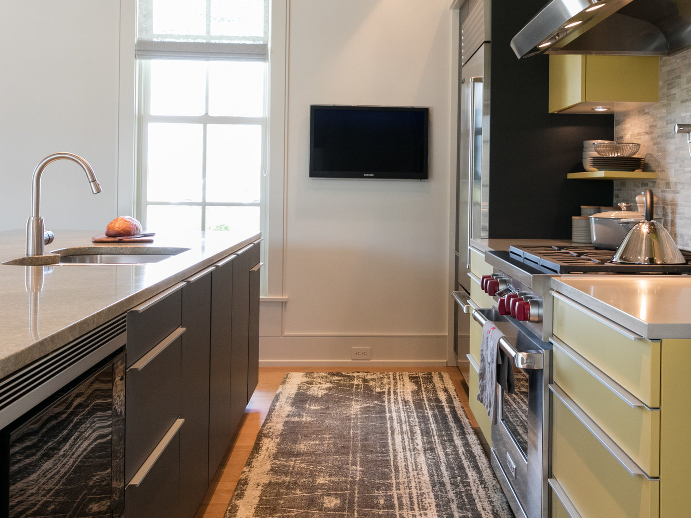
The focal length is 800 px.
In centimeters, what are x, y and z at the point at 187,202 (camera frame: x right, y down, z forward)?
(-99, -36, 520)

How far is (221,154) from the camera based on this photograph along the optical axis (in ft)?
17.0

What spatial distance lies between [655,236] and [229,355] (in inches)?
63.8

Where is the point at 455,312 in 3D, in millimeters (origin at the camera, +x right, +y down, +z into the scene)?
(679, 330, 4872)

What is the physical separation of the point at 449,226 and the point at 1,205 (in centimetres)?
280

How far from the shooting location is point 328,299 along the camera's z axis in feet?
16.8

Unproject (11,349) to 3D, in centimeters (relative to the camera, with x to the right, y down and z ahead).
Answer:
(-44, 12, 110)

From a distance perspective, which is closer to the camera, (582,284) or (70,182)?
(582,284)

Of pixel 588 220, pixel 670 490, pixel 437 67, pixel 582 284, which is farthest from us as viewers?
pixel 437 67

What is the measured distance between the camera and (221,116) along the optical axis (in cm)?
516

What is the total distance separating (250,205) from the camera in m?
5.20

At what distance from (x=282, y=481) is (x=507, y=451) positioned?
873 mm

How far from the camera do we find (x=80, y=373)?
4.51 feet

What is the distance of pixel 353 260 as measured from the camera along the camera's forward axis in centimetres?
509

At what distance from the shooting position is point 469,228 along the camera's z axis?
4.35 m

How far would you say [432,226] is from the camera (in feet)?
16.6

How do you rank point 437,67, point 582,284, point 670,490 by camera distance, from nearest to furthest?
point 670,490 < point 582,284 < point 437,67

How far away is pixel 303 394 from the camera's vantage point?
171 inches

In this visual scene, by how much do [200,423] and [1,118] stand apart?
11.2ft

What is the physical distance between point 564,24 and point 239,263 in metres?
1.58

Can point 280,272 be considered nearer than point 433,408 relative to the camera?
No

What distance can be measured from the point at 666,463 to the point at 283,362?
389cm

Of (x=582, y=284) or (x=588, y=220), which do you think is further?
(x=588, y=220)
